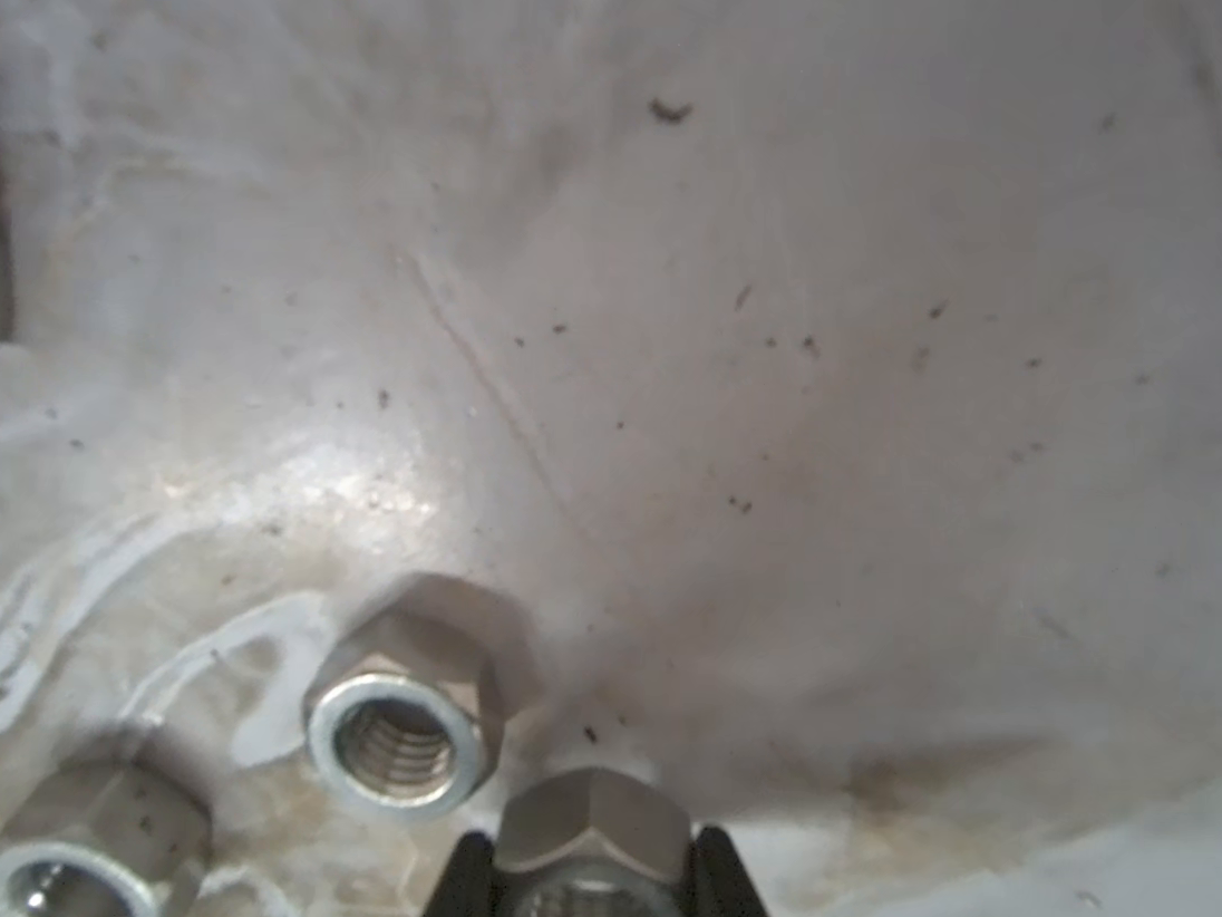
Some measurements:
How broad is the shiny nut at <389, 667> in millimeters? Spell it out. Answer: twenty-three millimetres
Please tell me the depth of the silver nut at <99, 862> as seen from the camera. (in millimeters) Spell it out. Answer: ninety-six millimetres
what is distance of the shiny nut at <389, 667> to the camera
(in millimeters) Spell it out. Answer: eighty-six millimetres
